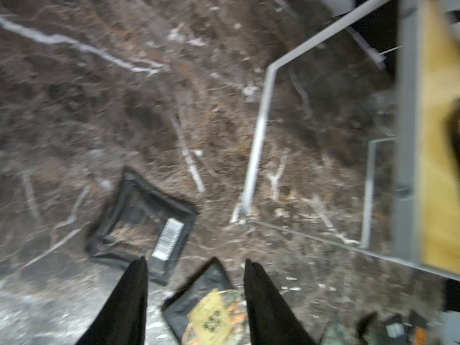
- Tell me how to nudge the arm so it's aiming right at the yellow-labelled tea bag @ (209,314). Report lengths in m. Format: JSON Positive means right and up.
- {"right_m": 0.005, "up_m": -0.155}
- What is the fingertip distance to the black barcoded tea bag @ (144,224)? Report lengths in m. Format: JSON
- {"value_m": 0.119}
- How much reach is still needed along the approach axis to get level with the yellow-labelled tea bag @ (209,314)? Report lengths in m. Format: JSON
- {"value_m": 0.064}
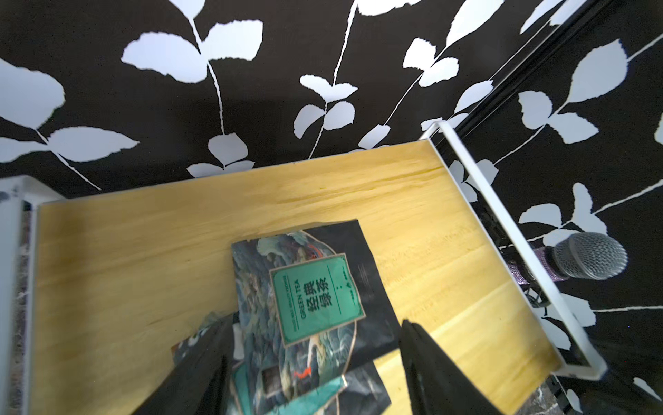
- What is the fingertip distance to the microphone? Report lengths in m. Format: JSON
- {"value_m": 0.335}
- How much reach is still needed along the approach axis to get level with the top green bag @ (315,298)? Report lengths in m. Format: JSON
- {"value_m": 0.032}
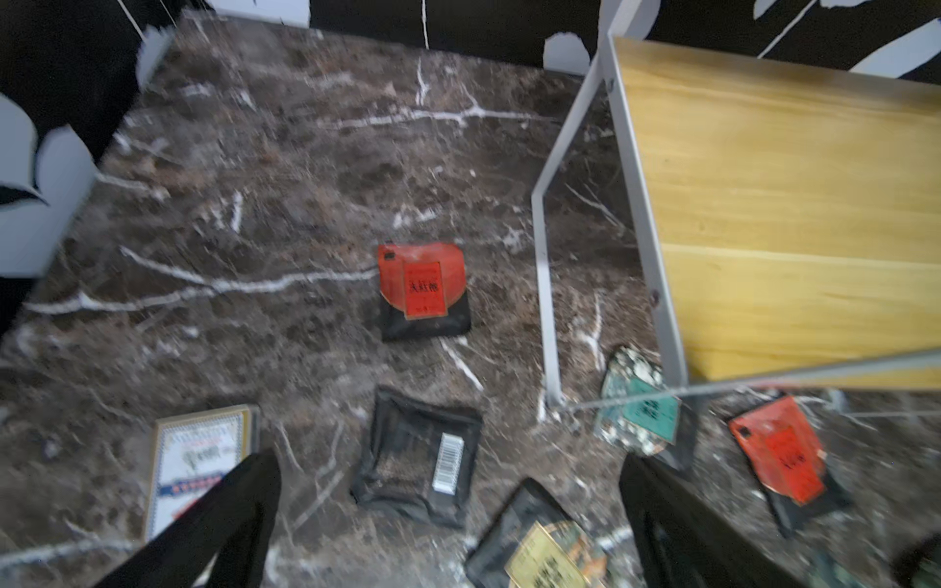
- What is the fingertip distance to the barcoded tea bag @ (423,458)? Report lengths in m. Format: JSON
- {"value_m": 0.175}
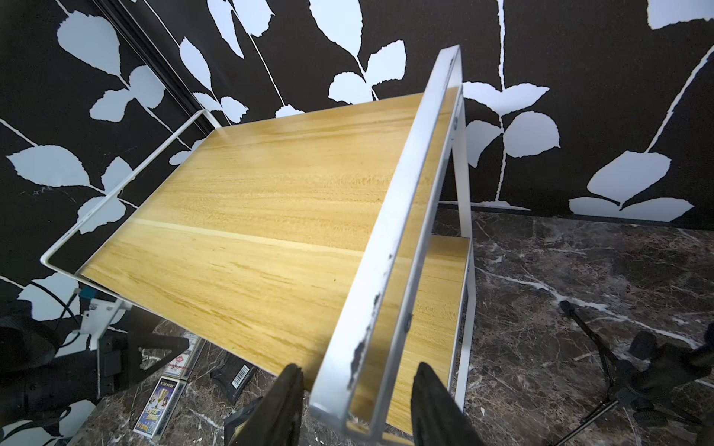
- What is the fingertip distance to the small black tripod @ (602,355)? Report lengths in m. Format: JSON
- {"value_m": 0.367}
